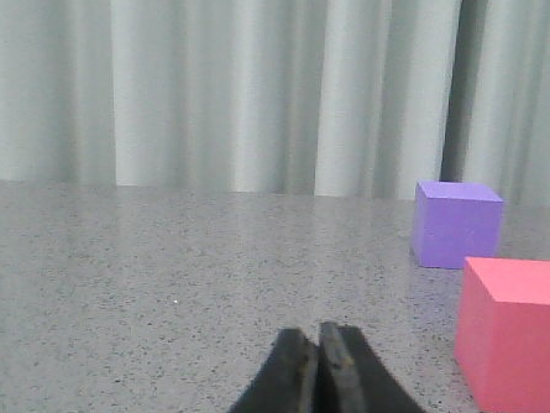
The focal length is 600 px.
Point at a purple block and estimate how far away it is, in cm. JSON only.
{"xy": [459, 214], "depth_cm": 48.5}
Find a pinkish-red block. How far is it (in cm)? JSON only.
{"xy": [539, 325], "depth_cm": 28.8}
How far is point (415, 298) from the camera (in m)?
0.434
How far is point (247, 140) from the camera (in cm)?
70.0
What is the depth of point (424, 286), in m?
0.457
